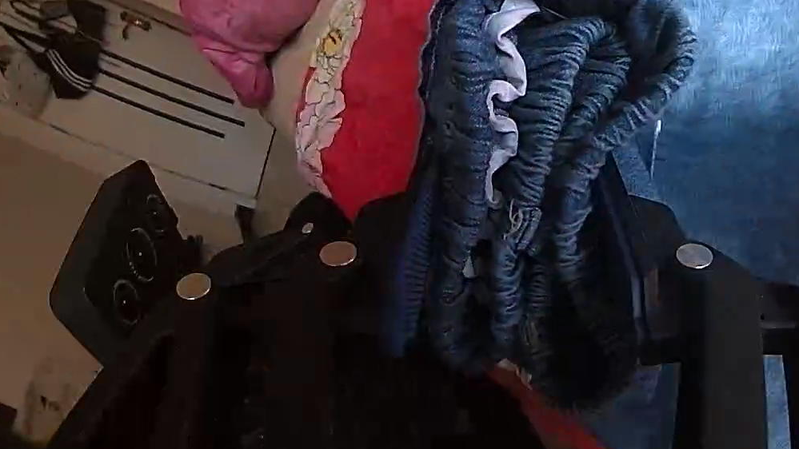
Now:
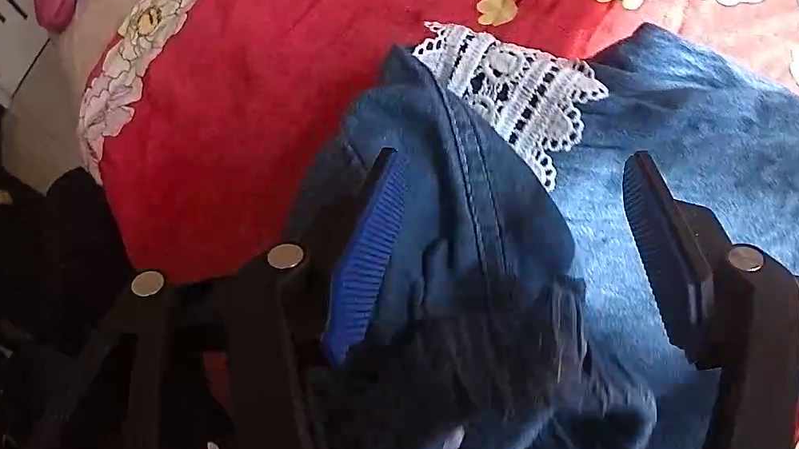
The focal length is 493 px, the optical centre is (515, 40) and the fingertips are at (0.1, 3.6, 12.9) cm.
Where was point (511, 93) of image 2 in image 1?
out of view
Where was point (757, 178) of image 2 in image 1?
out of view
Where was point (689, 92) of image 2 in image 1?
out of view
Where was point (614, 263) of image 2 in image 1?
[769, 13]
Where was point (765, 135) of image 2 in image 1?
out of view
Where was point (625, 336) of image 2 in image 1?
out of view
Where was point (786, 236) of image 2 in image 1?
out of view
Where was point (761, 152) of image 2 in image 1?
out of view
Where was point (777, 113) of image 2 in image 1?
out of view
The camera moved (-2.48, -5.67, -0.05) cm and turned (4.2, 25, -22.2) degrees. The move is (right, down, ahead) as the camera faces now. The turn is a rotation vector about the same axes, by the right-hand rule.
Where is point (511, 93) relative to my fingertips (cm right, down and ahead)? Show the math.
Match in image 1: out of view, so can't triangulate
Depth ≈ 17.8 cm
Right of the camera = (x - centre x) · depth / focal length = (511 - 515) · 17.8 / 493 = -0.1 cm
Down from the camera = (y - centre y) · depth / focal length = (93 - 40) · 17.8 / 493 = 1.9 cm
From the fingertips = (right, down, depth) - fingertips = (-0.1, 1.9, 17.8) - (0.1, 3.6, 12.9) = (-0.2, -1.7, 4.9) cm
Between the fingers? no
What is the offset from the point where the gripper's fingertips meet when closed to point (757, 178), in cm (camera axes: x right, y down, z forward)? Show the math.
Match in image 1: out of view, so can't triangulate
Depth ≈ 15.1 cm
Right of the camera ≈ 8.4 cm
Down from the camera ≈ 4.8 cm
From the fingertips = (right, down, depth) - fingertips = (8.4, 4.8, 15.1) - (0.1, 3.6, 12.9) = (8.3, 1.2, 2.2) cm
Between the fingers? no
